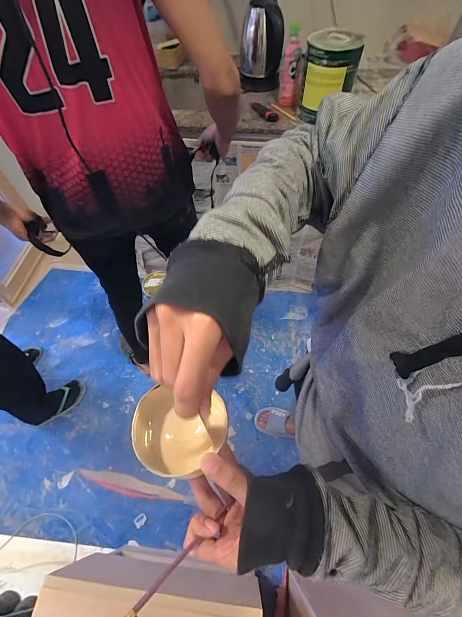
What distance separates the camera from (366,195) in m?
0.279

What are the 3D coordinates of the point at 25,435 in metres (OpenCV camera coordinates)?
(-0.984, 0.605, 1.398)

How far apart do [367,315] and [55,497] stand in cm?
156.1

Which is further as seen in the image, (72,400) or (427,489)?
(72,400)

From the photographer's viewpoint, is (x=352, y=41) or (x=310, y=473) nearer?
(x=310, y=473)

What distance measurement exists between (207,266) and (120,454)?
144.3 cm

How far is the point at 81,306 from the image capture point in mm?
1781

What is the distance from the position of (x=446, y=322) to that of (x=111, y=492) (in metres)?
1.500

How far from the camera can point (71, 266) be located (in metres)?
1.882

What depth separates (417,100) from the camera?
236 millimetres

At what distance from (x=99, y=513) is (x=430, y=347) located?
4.885 ft

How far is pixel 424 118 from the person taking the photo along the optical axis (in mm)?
229

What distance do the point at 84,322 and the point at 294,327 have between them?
1.211 meters

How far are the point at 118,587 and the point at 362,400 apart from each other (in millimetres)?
774

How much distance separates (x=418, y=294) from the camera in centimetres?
25.1

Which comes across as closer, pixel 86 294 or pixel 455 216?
pixel 455 216

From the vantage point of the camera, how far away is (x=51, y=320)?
1727 mm

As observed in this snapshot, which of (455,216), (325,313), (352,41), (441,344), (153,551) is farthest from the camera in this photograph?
(153,551)

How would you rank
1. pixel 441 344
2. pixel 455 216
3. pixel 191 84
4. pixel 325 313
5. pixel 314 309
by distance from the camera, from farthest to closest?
pixel 314 309 > pixel 191 84 > pixel 325 313 > pixel 441 344 > pixel 455 216

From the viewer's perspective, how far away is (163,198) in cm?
76.0

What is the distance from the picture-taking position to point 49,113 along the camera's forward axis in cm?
52.2

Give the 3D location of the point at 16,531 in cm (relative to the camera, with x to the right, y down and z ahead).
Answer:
(-88.1, 91.3, 120.2)

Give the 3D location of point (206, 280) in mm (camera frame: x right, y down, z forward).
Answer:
(-16, -18, 194)
